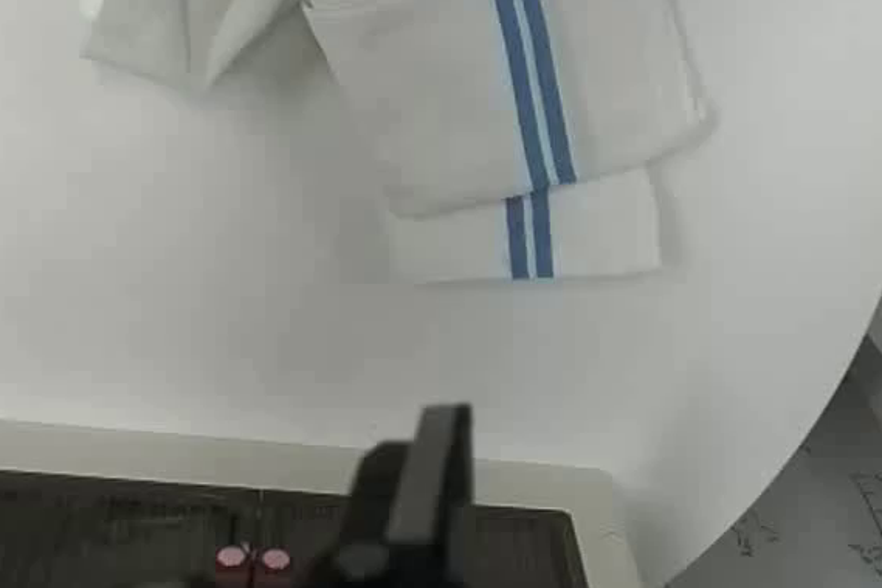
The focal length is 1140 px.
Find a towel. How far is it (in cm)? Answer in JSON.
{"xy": [496, 31], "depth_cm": 55.2}
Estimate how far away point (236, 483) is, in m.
0.694
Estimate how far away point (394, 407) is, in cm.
71.8
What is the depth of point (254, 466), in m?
0.708
